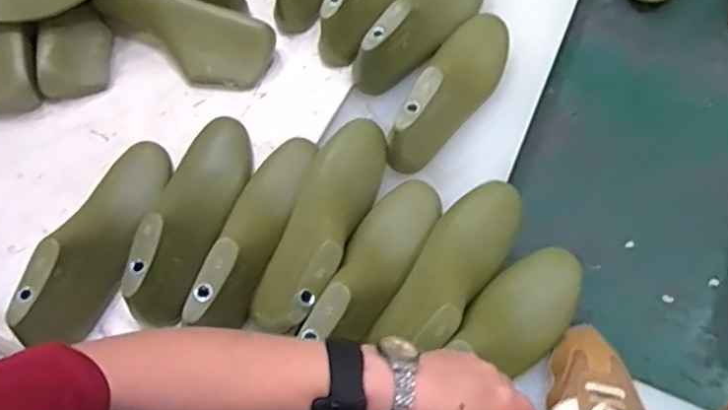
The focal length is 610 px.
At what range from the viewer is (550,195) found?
749 mm

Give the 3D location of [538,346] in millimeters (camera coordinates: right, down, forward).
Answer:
(164, 133, 577)

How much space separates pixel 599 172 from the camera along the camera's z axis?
0.777m

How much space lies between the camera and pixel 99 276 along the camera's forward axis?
0.627 meters

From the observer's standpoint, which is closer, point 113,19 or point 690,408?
point 690,408

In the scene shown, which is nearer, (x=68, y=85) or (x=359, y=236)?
(x=359, y=236)

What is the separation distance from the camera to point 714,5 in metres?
0.915

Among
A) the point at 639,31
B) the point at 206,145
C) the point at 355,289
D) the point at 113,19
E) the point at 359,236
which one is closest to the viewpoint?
the point at 355,289

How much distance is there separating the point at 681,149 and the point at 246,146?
55.5 centimetres

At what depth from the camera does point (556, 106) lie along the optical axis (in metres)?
0.823

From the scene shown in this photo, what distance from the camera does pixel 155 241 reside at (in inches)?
23.24

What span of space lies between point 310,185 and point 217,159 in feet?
0.437

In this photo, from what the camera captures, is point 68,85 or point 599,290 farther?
point 68,85

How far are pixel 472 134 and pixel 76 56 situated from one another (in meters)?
0.503

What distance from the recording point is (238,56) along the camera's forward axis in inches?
30.11

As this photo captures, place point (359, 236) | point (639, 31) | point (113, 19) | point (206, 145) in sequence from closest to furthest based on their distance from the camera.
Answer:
1. point (359, 236)
2. point (206, 145)
3. point (113, 19)
4. point (639, 31)

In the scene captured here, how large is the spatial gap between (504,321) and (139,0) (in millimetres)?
575

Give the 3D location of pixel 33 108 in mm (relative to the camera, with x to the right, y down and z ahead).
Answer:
(-416, -121, 765)

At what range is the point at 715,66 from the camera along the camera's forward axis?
85.7 cm

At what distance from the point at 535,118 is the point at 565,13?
6.75 inches

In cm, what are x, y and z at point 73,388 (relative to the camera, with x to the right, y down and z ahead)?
(-15.0, 9.5, 31.4)

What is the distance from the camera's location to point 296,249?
0.597m

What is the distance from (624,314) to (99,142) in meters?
0.647
